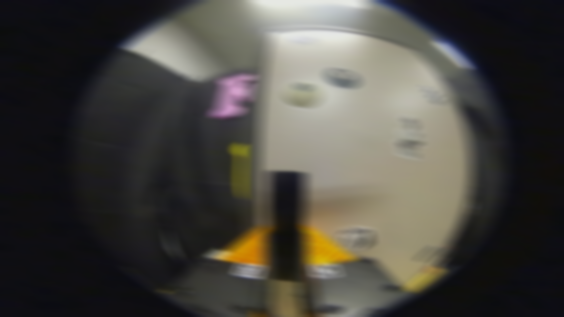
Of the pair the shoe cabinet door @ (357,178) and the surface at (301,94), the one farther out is the surface at (301,94).
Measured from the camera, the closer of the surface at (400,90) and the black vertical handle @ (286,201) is the black vertical handle @ (286,201).
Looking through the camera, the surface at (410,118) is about 12.3 centimeters away.
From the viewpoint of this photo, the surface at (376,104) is 13.6 centimeters away.
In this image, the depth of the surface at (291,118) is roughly 15.2 centimeters.
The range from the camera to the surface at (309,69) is 15.8 centimeters.
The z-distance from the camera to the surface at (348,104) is 14.3 centimeters.
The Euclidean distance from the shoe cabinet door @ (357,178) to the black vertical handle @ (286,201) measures 7.4 centimeters.
